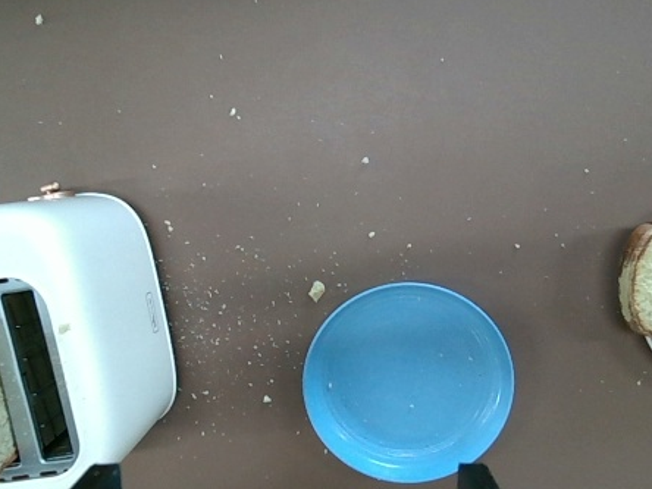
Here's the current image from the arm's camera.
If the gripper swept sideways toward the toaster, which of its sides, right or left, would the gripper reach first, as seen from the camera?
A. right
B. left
A. right
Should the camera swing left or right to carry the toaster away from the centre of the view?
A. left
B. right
B. right
